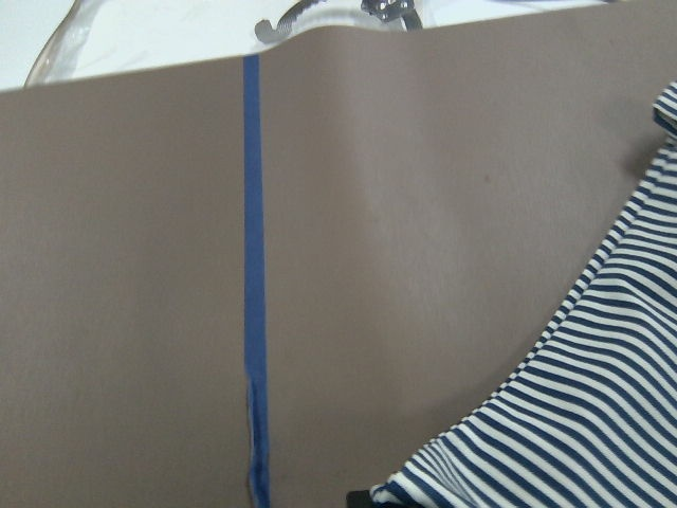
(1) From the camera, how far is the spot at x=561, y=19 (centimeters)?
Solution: 30.4 centimeters.
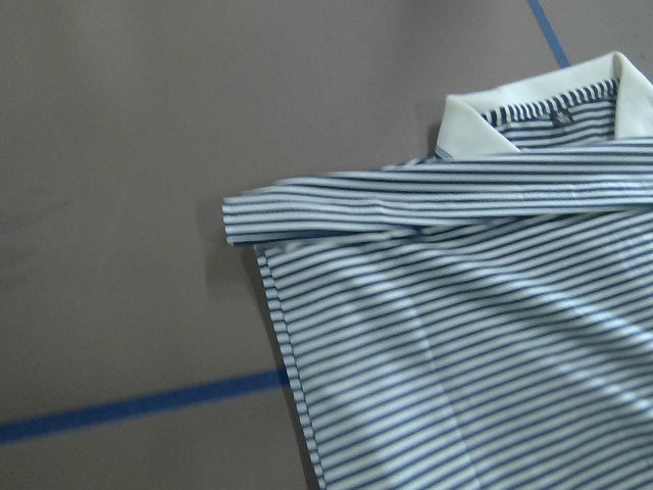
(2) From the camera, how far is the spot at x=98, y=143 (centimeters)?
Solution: 23.7 centimeters.
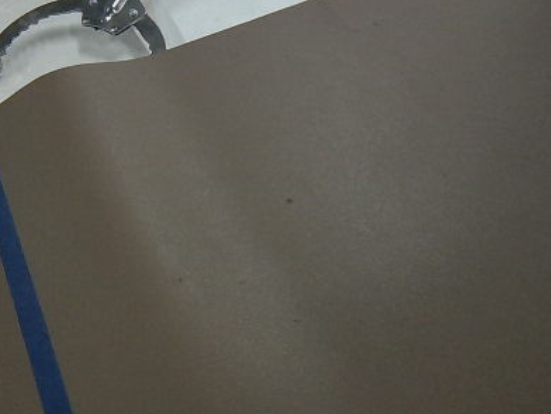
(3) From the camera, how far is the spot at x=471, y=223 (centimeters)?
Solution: 28.7 centimeters.
